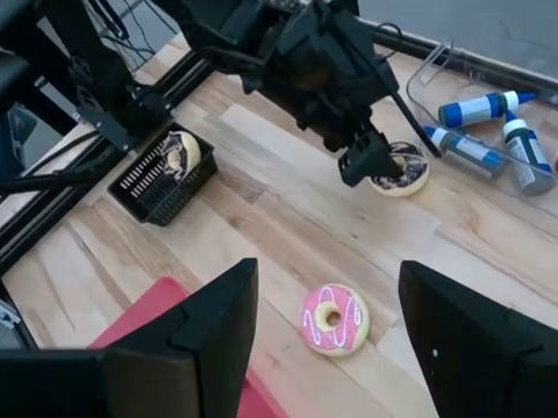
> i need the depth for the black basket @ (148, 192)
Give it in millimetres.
635 mm
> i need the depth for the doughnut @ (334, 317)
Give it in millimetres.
444 mm
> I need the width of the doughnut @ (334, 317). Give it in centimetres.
7.8 cm
